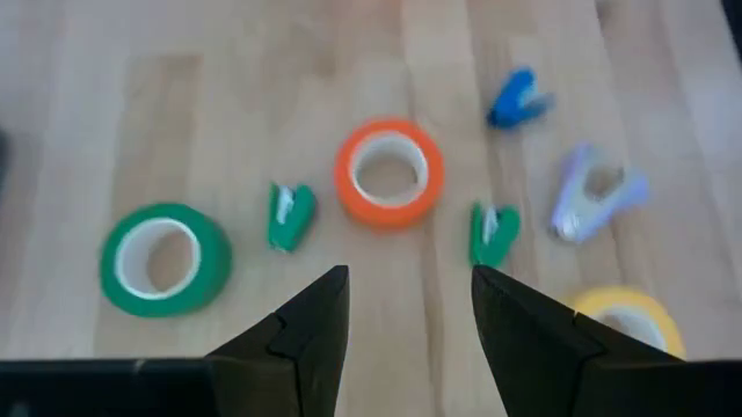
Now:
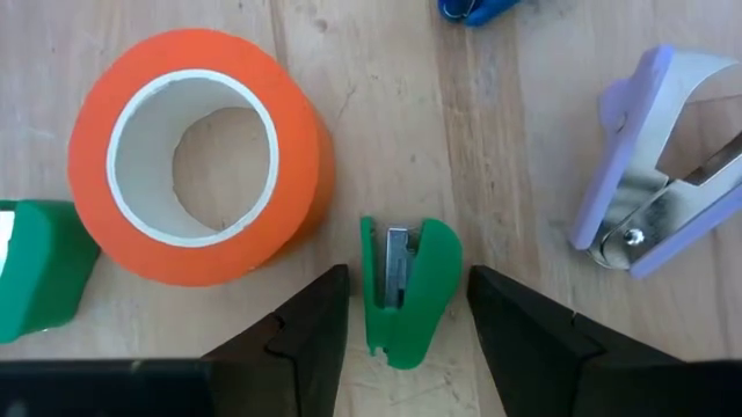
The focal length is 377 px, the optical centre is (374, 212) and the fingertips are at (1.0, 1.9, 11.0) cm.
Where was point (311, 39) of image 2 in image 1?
[428, 128]
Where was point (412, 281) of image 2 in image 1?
[496, 235]
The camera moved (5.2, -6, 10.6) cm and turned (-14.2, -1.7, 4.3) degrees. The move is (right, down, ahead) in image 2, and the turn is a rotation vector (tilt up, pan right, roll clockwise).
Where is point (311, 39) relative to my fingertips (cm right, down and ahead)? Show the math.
In image 1: (428, 128)
Lens distortion: small
Corrected for the turn = (428, 128) rotated by (14.2, 1.7, -4.3) degrees = (434, 16)
Shift in x = 434 - 311 = 123 px
Pixels from centre = 434 - 374 = 60 px
Depth = (focal length * move right - pixels from centre * move ahead) / shift = (377 * 5.2 - 60 * 10.6) / 123 = (1960.4 - 636) / 123 = 1324.4 / 123 = 10.8 cm
Right of the camera = (x - centre x) * depth / focal length = (311 - 374) * 10.8 / 377 = -1.8 cm
Down from the camera = (y - centre y) * depth / focal length = (39 - 212) * 10.8 / 377 = -5.0 cm
From the fingertips = (right, down, depth) - fingertips = (-1.8, -5.0, 10.8) - (1.0, 1.9, 11.0) = (-2.8, -6.9, -0.2) cm
Is that point where the fingertips would close? no
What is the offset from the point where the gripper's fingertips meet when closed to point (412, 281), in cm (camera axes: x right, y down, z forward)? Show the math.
In image 1: (496, 235)
Lens distortion: small
Corrected for the turn = (496, 235) rotated by (14.2, 1.7, -4.3) degrees = (509, 130)
Shift in y = 130 - 281 = -151 px
Pixels from centre = 130 - 212 = -82 px
Depth = (focal length * move down - pixels from centre * move ahead) / shift = (377 * (-6) - (-82) * 10.6) / (-151) = (-2262 - (-869.2)) / (-151) = -1392.8 / (-151) = 9.2 cm
Right of the camera = (x - centre x) * depth / focal length = (412 - 374) * 9.2 / 377 = 0.9 cm
Down from the camera = (y - centre y) * depth / focal length = (281 - 212) * 9.2 / 377 = 1.7 cm
From the fingertips = (right, down, depth) - fingertips = (0.9, 1.7, 9.2) - (1.0, 1.9, 11.0) = (-0.1, -0.2, -1.8) cm
Is that point where the fingertips would close? yes
